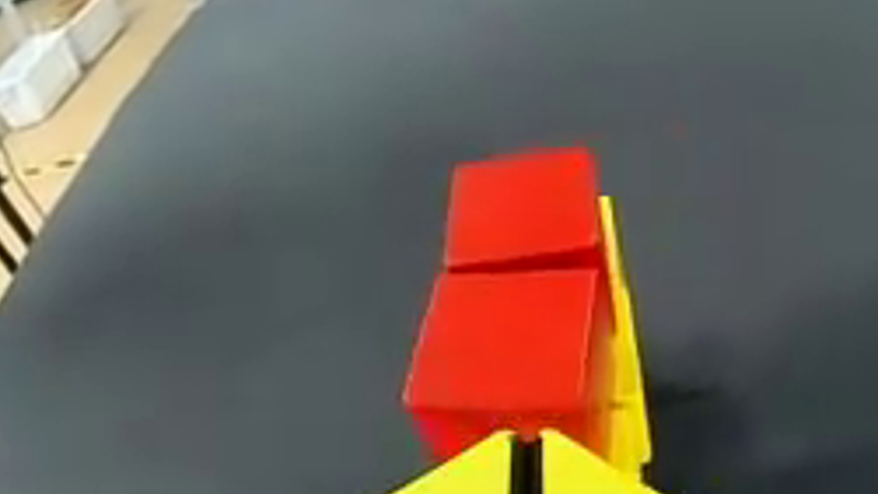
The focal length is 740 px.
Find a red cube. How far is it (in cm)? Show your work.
Position in the image: (519, 211)
Edge pixels: (449, 210), (596, 210)
Size in the image = 596 - 449 = 147 px
True size ≈ 3.0 cm
Depth = focal length × true size / size in the image = 740 × 3.0 / 147 = 15.1 cm
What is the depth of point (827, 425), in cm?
21.6
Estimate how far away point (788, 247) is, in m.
0.278
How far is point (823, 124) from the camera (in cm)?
33.0
